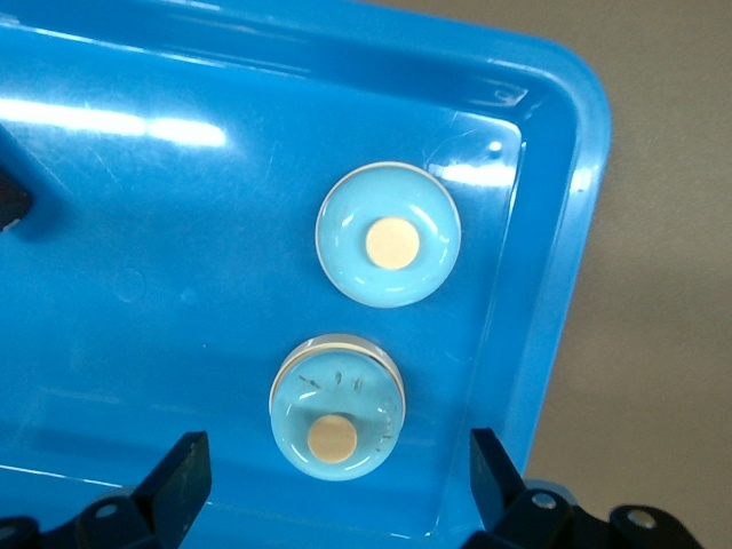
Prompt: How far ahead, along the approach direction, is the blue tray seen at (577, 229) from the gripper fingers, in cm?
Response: I'd say 2.0 centimeters.

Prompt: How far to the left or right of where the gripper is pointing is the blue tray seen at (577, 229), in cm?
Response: It's 9.4 centimeters to the right.

